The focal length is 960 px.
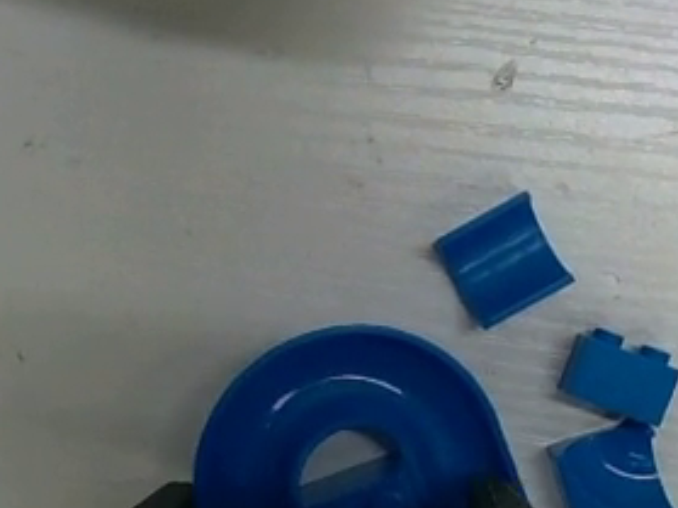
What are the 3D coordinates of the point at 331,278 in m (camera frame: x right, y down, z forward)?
(-0.001, 0.004, 0.155)

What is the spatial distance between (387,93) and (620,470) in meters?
0.070

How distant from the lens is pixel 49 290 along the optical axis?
0.157 metres

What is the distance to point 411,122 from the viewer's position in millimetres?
155

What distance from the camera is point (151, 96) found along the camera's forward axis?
0.514 feet

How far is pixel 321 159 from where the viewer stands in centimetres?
15.5

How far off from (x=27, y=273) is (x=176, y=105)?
0.036 m

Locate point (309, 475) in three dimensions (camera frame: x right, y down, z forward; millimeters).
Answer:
(-5, 36, 154)

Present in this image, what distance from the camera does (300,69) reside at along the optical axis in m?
0.156

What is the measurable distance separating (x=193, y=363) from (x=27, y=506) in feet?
0.122

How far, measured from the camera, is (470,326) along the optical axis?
6.06 inches

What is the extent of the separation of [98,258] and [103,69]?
30 millimetres

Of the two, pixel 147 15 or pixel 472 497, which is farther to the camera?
pixel 147 15

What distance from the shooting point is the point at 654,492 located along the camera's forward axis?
0.146 m

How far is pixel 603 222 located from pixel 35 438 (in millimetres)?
99

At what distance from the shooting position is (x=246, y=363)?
15.6 cm

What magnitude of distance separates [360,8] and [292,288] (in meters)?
0.045

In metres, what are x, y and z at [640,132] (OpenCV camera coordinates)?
(0.047, -0.019, 0.153)

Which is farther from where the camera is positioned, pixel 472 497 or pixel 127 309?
pixel 127 309

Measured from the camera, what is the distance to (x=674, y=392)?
0.145m
